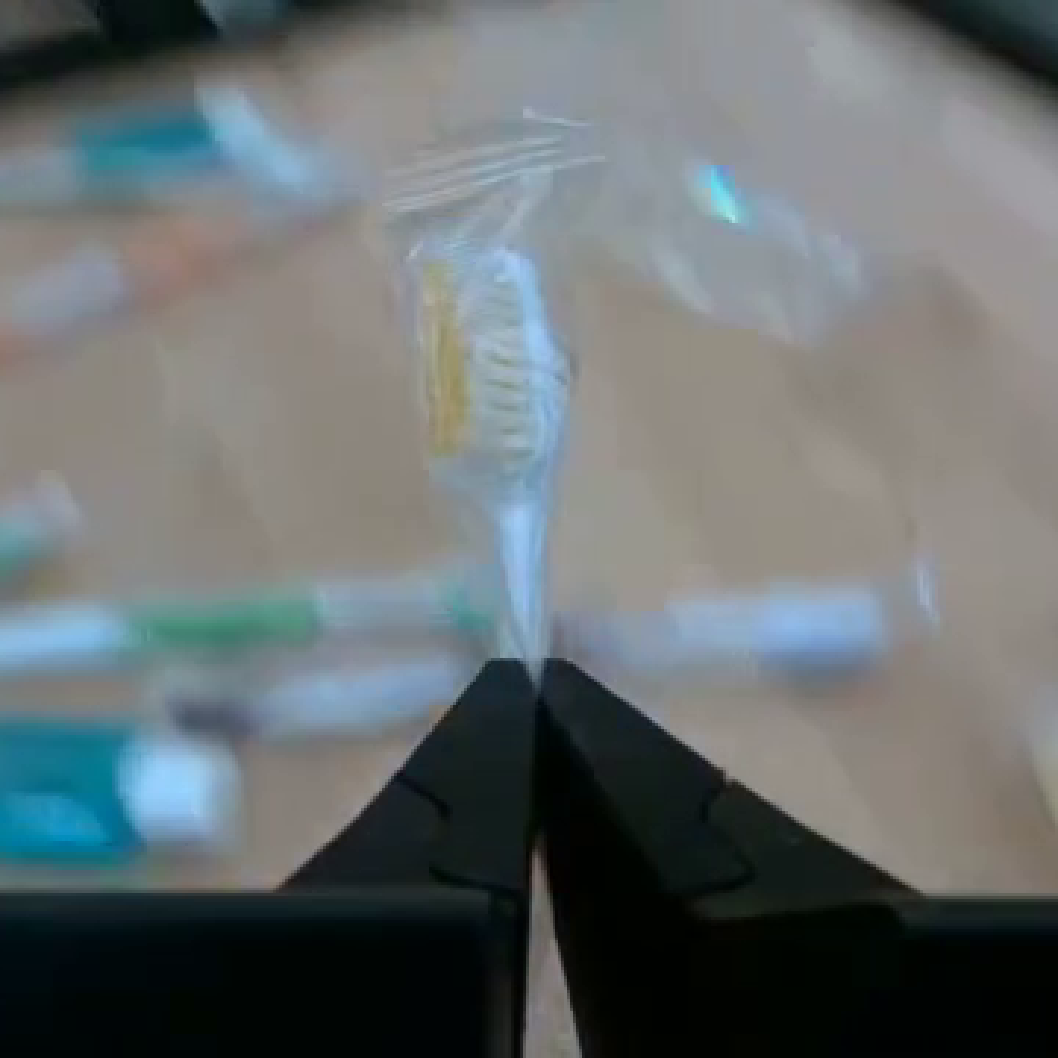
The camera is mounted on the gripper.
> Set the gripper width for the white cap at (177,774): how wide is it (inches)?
1.2 inches.
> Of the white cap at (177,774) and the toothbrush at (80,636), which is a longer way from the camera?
The toothbrush.
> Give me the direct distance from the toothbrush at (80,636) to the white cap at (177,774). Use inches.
2.9 inches.
